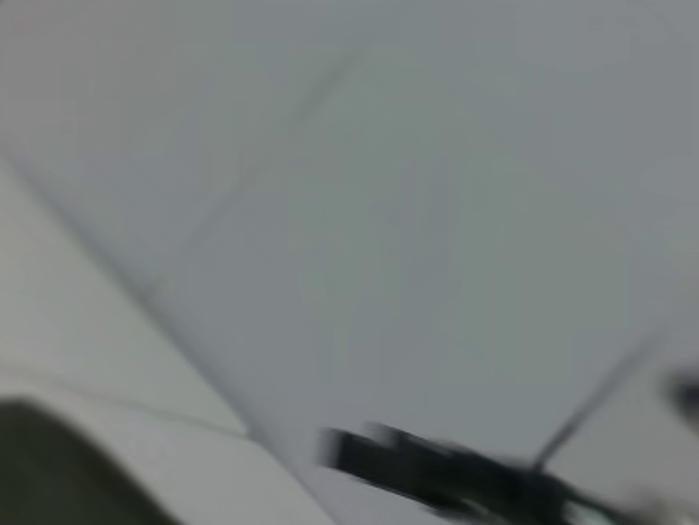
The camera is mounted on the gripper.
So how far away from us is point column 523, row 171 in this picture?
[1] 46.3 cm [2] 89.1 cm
2
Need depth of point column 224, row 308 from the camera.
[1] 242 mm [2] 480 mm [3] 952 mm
3
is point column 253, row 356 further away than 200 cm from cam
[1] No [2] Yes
1
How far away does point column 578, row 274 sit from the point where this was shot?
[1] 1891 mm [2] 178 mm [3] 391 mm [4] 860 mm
4
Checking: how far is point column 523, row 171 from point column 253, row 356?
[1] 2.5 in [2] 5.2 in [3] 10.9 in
3
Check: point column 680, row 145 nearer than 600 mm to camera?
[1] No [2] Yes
1
